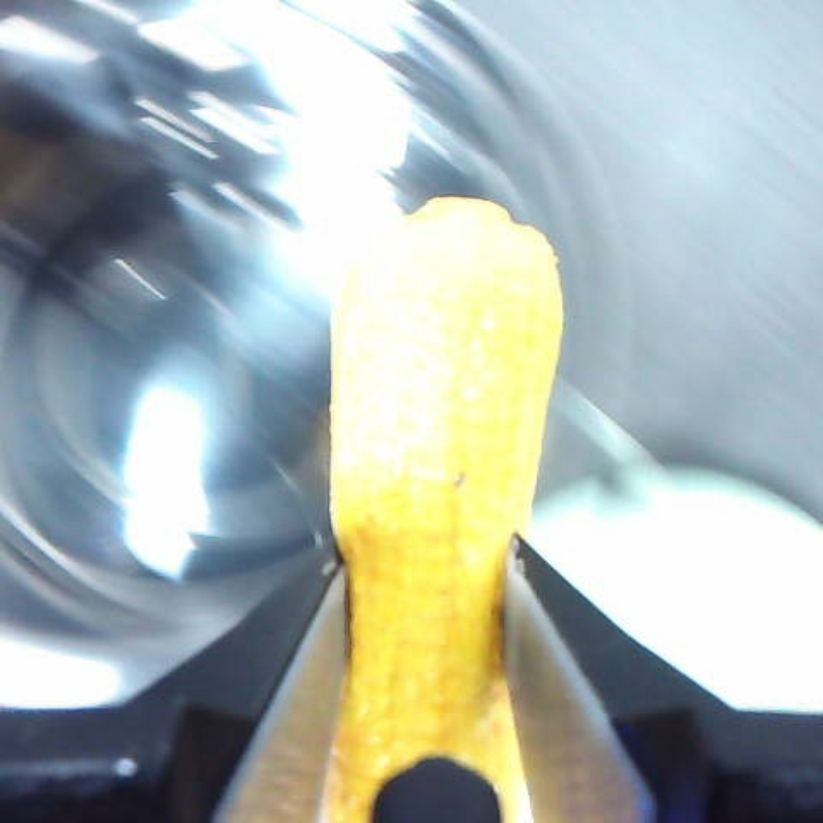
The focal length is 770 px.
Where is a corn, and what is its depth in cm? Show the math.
Pixel: (448, 321)
Endpoints: (331, 508), (528, 512)
Size in the image = sqrt((528 - 331)^2 + (512 - 508)^2) = 197 px
Actual size: about 3.2 cm
Distance from the camera = focal length * actual size / size in the image = 770 * 3.2 / 197 = 12.5 cm
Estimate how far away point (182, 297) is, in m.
0.311
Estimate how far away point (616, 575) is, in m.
0.339
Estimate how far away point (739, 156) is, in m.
0.373
